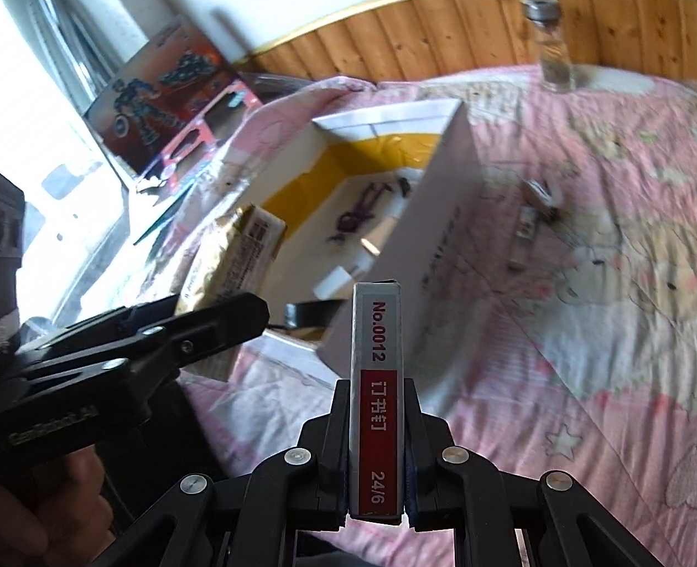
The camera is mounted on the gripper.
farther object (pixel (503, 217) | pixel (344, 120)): Pixel (344, 120)
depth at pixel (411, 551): 192 mm
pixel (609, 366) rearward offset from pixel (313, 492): 138 mm
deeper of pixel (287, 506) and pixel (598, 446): Pixel (598, 446)
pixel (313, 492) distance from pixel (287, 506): 9 mm
